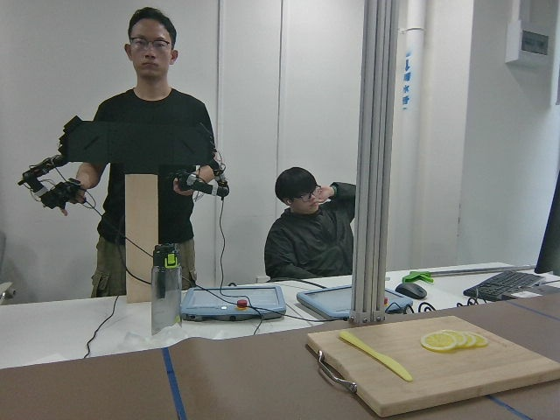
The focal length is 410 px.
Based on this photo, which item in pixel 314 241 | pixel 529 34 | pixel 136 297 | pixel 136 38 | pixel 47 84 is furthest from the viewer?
pixel 529 34

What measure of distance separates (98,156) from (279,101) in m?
1.753

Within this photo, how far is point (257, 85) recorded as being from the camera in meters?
2.684

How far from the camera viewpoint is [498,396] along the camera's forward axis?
554mm

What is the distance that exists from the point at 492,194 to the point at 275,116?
1.505 m

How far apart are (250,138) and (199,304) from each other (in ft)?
5.608

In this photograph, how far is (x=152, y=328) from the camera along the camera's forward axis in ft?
3.140

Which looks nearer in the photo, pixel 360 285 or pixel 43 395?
pixel 43 395

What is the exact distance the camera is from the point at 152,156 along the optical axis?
123.7cm

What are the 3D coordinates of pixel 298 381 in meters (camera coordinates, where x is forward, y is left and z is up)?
(0.591, -0.027, -0.245)

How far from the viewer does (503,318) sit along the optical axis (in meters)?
0.866

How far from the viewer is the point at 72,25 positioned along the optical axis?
227.2cm

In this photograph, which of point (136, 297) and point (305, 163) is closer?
point (136, 297)

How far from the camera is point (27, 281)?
230.5cm

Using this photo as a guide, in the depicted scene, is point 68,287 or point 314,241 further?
point 68,287

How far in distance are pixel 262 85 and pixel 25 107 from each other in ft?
4.563

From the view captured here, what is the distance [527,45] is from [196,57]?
6.669 feet

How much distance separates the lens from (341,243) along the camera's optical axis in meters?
2.083

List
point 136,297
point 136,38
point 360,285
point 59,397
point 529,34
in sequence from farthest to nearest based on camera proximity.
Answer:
point 529,34
point 136,38
point 136,297
point 360,285
point 59,397

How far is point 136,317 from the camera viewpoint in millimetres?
1138

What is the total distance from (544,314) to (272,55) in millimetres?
2300

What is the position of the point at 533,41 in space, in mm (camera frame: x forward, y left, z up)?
(2494, -1558, 1054)

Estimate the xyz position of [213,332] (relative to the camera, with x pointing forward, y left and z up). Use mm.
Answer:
(1030, 168, -305)
